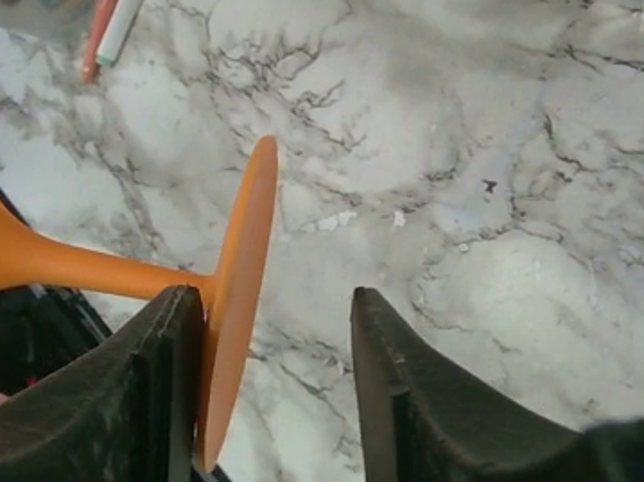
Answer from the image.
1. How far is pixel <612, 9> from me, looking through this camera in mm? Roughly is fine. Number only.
264
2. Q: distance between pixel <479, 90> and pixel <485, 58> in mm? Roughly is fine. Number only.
14
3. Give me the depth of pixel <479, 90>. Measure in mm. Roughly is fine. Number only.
298
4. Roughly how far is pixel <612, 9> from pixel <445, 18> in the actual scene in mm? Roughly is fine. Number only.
73
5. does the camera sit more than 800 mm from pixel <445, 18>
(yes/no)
no
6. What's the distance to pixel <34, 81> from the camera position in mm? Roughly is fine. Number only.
550
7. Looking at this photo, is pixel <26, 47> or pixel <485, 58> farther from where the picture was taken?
pixel <26, 47>
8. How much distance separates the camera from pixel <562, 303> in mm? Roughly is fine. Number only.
273
